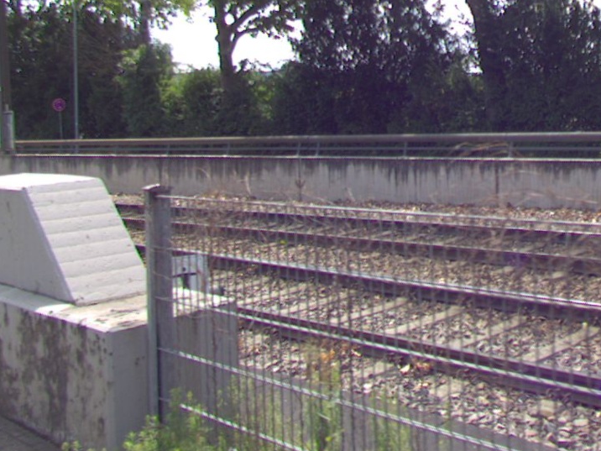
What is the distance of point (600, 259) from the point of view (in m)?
9.31

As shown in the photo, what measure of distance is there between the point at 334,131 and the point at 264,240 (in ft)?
63.0

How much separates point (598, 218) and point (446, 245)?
2.55m

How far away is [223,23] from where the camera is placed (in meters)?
35.9

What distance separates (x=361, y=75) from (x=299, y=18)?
4.41m

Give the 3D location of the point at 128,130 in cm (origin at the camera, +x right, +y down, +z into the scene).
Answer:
(-809, -452, 4244)

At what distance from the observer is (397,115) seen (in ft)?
99.3

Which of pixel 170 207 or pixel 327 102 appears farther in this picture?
pixel 327 102

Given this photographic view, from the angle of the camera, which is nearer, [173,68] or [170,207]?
[170,207]

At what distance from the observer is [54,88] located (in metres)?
51.8

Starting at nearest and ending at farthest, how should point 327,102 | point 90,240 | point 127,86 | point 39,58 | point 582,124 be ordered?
point 90,240, point 582,124, point 327,102, point 127,86, point 39,58

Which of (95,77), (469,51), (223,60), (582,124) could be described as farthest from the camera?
(95,77)

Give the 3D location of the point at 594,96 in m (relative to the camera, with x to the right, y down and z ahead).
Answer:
(8.55, -3.60, 23.34)

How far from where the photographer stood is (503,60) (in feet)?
79.6

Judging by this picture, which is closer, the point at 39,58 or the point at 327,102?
the point at 327,102

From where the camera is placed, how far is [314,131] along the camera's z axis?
106 ft

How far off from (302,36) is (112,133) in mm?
13652

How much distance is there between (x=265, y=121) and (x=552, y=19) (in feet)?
50.0

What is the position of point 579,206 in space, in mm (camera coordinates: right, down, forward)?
(4183, -236, 12193)

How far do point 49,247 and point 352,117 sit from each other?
18490mm

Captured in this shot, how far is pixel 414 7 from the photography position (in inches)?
1217

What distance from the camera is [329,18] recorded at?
3169cm

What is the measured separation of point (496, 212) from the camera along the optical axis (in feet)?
43.9
